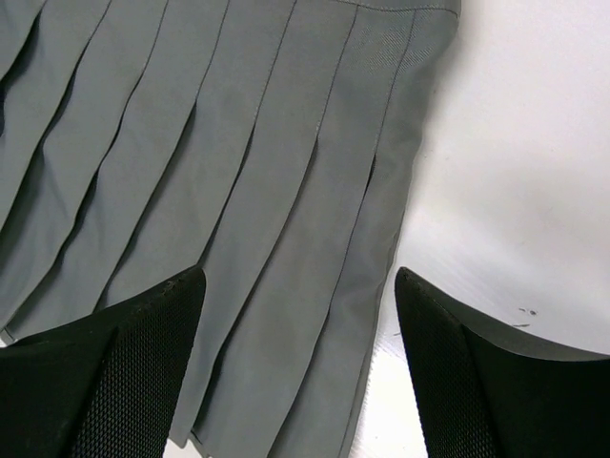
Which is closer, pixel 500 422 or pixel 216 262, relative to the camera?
pixel 500 422

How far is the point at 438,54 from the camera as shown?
0.764ft

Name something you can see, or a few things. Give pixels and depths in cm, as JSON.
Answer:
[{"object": "pleats", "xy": [239, 143], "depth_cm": 26.9}]

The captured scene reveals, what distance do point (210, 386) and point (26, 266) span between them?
0.20 m

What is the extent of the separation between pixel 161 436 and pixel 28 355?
0.06 m

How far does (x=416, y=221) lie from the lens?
25.3 cm

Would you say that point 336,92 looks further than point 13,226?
No

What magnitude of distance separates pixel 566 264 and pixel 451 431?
19.9 centimetres

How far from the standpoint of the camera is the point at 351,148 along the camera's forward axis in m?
0.25

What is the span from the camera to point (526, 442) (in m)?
0.06

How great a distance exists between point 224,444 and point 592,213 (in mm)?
316

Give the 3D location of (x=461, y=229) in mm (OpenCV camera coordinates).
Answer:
(98, 2, 247)

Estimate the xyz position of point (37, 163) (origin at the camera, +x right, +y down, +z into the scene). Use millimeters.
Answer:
(-229, -52, 306)

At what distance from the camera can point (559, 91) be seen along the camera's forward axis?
8.75 inches

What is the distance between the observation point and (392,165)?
0.819 ft

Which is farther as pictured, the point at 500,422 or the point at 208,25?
the point at 208,25

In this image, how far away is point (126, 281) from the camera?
1.009 feet

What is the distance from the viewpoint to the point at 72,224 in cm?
30.6
